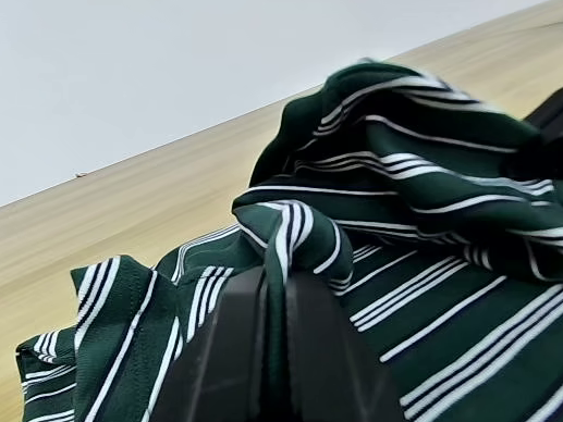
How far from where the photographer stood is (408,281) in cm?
12.0

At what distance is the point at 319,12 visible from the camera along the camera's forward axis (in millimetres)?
694

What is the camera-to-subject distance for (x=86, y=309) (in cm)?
10.4

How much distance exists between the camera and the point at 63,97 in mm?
534

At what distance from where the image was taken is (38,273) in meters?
0.277

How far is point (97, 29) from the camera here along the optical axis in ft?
1.739

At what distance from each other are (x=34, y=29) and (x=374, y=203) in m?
0.600

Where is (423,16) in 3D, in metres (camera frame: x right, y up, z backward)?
(0.309, 0.424, -0.784)

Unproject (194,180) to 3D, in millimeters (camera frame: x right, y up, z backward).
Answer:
(-109, 38, -410)

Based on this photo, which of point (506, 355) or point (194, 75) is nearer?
point (506, 355)

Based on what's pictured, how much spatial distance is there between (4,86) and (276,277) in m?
0.620

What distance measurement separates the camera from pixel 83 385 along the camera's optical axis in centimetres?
9.7

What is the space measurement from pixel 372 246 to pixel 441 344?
4.3 cm

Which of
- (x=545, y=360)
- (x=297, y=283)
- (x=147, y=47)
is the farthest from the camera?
(x=147, y=47)

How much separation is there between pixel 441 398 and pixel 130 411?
0.309ft

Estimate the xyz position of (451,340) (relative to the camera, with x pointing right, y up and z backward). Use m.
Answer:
(0.056, -0.043, -0.109)

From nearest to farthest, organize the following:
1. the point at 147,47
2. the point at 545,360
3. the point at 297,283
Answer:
the point at 297,283
the point at 545,360
the point at 147,47

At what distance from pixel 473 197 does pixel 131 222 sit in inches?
12.24

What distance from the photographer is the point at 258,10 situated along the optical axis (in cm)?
64.0

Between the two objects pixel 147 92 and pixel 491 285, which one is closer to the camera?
pixel 491 285

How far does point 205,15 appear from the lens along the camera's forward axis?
0.598 meters

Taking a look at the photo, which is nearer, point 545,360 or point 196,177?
point 545,360
